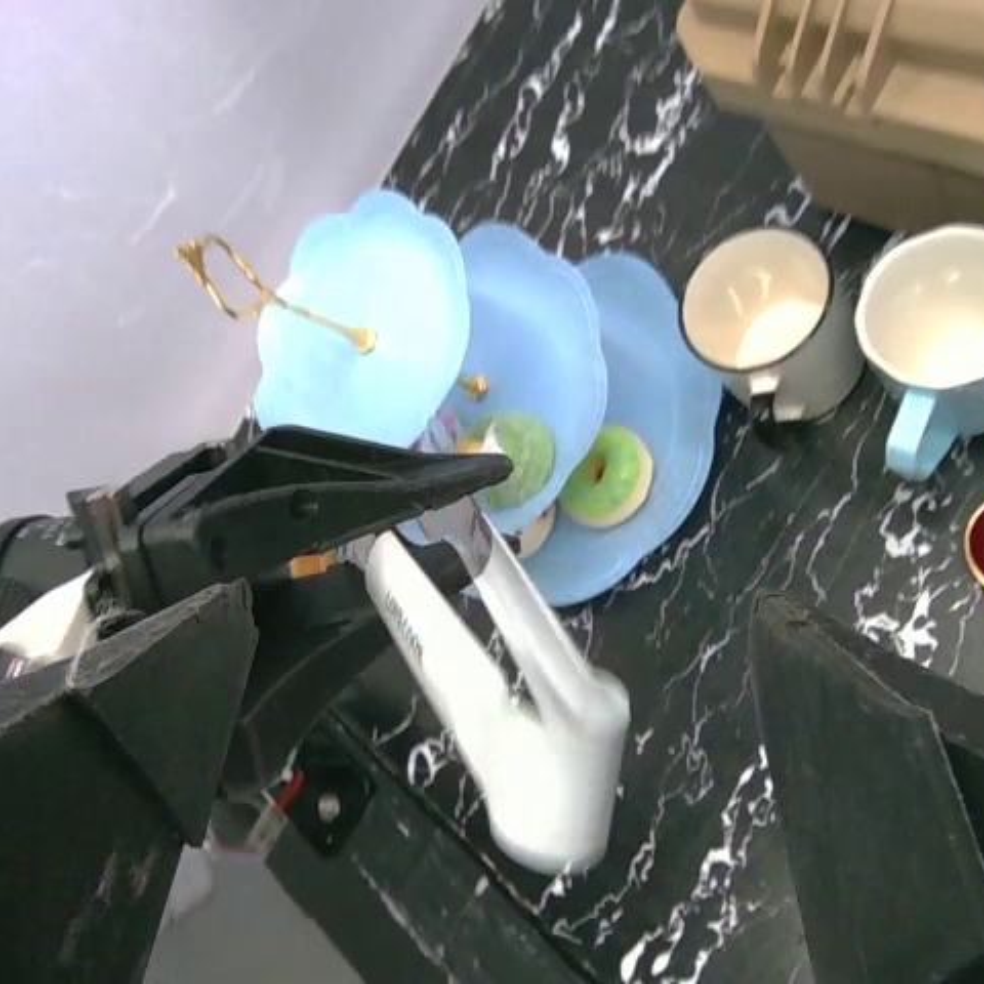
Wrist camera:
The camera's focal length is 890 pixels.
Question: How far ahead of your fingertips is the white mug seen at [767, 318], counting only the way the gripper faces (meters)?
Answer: 0.305

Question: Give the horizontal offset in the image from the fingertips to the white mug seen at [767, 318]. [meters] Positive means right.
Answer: +0.136

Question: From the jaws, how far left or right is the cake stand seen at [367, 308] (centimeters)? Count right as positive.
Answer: -8.3

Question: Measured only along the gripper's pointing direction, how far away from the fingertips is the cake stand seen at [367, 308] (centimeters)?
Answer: 31.2

